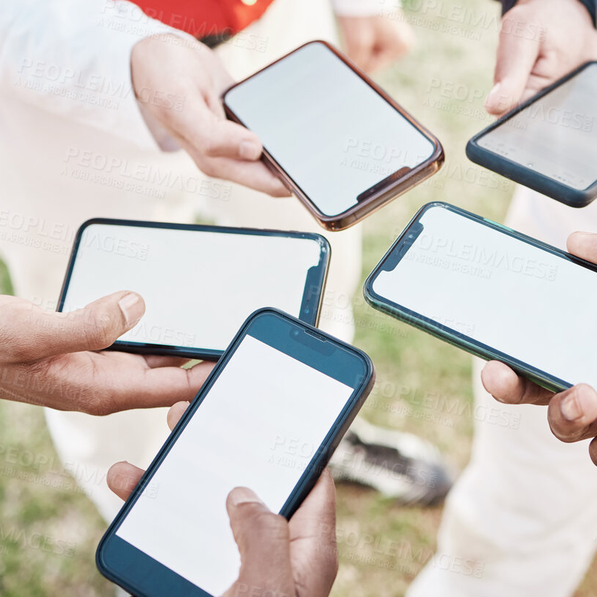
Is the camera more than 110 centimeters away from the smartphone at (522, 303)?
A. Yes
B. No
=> B. No
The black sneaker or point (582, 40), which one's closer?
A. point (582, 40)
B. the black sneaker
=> A. point (582, 40)
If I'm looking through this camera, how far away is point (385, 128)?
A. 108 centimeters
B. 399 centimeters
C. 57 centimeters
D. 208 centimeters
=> C. 57 centimeters
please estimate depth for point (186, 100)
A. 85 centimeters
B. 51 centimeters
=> B. 51 centimeters
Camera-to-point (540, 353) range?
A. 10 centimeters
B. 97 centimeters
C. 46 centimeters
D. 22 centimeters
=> C. 46 centimeters
